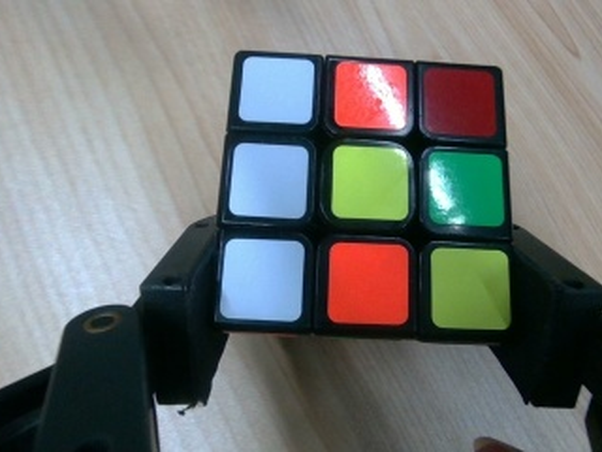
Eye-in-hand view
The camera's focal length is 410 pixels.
Width-wise, the multicoloured puzzle cube at x=364, y=211 comes in at 5 cm.
